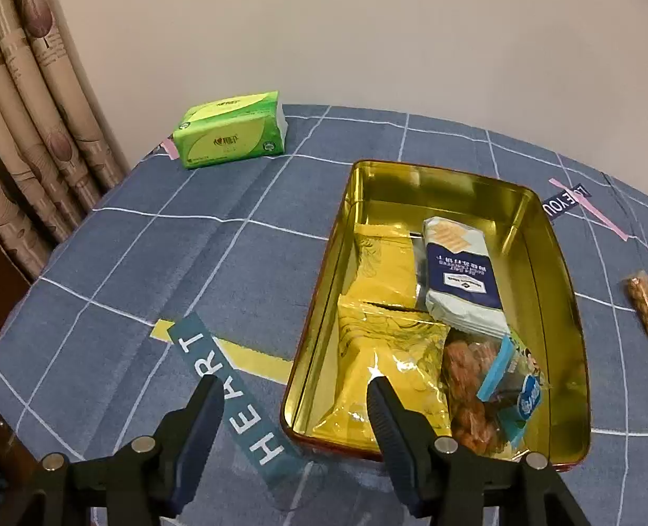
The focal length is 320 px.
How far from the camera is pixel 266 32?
42.3 centimetres

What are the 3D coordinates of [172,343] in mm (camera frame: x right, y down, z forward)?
(-114, 59, 219)

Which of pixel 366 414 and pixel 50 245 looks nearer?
pixel 366 414

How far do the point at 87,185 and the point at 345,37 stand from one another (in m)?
0.70

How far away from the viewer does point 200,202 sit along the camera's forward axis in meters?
0.34

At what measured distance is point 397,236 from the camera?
0.896 feet

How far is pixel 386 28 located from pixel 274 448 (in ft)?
1.69

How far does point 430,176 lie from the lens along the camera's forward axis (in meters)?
0.28

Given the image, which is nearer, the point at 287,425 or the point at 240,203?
the point at 287,425

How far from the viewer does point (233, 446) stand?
171mm

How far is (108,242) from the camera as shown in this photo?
31.0 cm

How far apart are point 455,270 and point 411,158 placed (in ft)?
0.68

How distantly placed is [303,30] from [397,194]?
0.33 metres

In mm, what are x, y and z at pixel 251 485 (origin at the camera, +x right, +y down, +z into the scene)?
(-41, 131, 155)

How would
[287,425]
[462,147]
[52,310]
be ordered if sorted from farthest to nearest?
1. [462,147]
2. [52,310]
3. [287,425]

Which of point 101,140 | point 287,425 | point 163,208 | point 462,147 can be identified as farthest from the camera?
point 101,140

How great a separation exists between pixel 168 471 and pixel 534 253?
0.30 meters

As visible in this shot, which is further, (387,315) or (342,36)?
(342,36)

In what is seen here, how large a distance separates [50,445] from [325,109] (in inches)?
21.92

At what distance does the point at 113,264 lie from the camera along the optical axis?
0.937ft

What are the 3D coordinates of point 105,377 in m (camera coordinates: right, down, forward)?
(-0.172, 0.088, 0.201)

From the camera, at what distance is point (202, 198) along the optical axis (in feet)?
1.12

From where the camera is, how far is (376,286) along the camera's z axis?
21.7 centimetres
